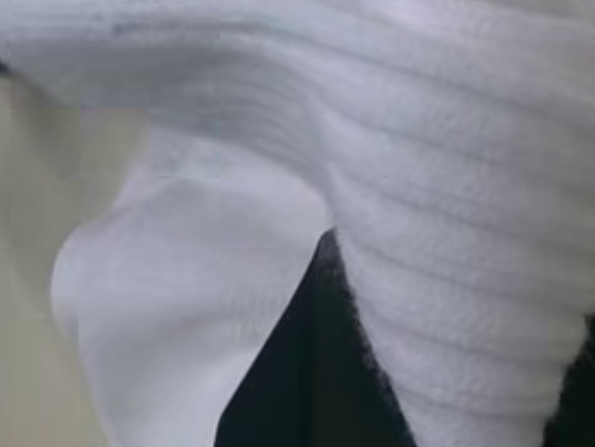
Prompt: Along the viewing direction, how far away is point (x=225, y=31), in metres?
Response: Its depth is about 0.070 m.

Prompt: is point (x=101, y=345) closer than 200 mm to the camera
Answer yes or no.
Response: yes

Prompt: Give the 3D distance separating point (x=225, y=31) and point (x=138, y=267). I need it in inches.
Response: I'd say 2.3 in.

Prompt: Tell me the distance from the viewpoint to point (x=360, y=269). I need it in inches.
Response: Looks like 2.5 in.

